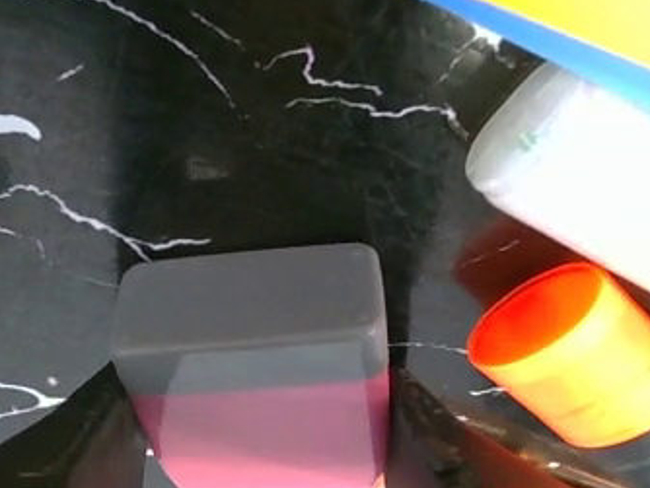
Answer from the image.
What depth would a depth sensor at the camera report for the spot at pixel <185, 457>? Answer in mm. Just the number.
132
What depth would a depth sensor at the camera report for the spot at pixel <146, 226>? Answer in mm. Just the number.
125
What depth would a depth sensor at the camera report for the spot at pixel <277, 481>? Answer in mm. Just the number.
137
